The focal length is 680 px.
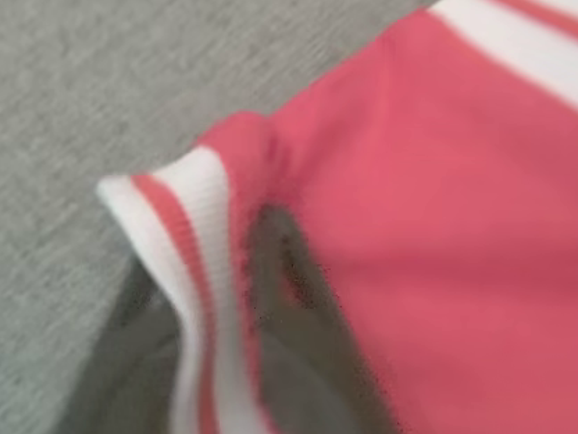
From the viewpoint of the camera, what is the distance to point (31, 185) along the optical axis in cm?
10.5

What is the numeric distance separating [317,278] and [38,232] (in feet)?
0.142

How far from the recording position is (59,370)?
9.3cm

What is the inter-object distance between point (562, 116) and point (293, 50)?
47mm

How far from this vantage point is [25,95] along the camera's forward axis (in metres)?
0.113

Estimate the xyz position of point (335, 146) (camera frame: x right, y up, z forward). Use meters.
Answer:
(0.008, 0.012, 0.114)

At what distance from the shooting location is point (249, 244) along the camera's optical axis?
9.9 cm

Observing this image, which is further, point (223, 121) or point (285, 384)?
point (223, 121)

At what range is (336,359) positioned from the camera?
82mm

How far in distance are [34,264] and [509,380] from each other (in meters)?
0.070

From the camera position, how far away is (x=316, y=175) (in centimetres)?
11.1

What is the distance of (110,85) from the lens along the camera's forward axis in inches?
4.56

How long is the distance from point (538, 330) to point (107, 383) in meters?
0.061

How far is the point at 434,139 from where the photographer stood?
0.114 m

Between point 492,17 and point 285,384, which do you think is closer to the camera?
point 285,384

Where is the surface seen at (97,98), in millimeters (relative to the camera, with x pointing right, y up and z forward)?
(-33, 21, 114)

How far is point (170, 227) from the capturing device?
0.094m

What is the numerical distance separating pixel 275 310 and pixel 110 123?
4.7 cm

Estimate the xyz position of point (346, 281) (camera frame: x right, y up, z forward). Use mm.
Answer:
(8, -9, 103)
